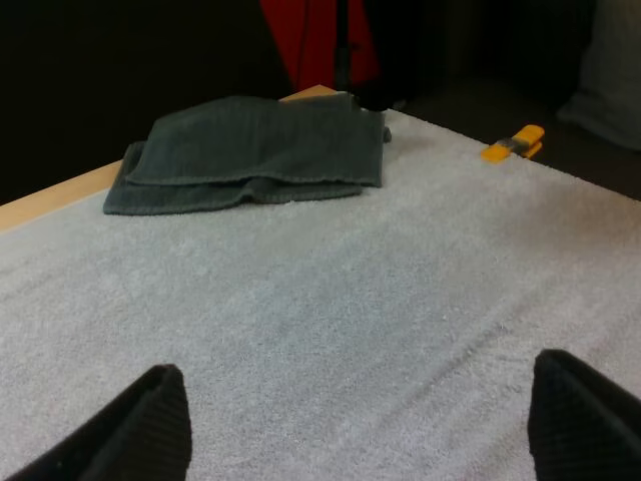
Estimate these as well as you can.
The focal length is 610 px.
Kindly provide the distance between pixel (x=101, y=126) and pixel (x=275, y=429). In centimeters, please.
94.4 centimeters

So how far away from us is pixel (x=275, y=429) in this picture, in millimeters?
429 millimeters

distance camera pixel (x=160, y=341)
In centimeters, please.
50.1 centimeters

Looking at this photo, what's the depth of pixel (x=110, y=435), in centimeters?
7.7 centimeters

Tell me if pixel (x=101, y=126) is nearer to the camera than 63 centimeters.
no

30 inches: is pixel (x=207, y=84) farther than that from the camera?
yes

